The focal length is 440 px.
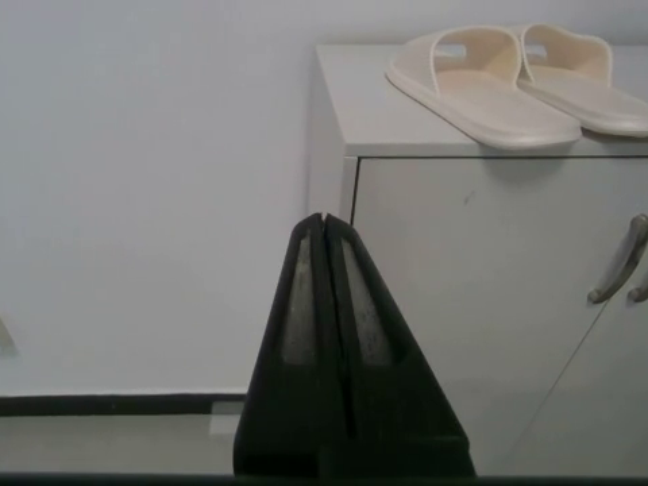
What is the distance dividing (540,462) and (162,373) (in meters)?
0.550

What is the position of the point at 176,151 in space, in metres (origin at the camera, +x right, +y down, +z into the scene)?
(-0.169, -0.104, 0.488)

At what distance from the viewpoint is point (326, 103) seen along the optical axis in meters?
0.332

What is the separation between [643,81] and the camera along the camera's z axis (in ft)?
1.269

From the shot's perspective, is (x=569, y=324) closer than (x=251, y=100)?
Yes

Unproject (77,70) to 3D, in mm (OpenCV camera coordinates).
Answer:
(-251, -175, 427)

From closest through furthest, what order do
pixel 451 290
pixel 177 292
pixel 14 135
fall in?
1. pixel 451 290
2. pixel 14 135
3. pixel 177 292

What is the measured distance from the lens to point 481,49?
317 mm

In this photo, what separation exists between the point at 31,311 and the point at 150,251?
0.703ft

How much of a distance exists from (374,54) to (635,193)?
24.1 cm

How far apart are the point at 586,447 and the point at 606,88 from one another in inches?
15.68

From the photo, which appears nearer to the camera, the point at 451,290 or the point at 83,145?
the point at 451,290

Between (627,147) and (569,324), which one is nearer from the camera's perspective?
(627,147)

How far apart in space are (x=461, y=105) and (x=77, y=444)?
2.581 ft

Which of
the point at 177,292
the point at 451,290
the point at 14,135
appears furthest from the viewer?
the point at 177,292

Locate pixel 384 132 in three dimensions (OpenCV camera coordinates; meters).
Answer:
(0.034, -0.064, 0.260)

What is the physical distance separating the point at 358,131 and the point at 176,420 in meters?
0.690

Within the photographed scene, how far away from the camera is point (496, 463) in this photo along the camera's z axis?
0.518 meters

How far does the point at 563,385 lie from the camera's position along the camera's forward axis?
0.427 m

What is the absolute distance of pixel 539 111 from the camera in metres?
0.267

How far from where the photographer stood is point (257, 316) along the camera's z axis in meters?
0.647

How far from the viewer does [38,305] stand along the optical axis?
23.25 inches

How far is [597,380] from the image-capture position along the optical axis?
0.426 metres
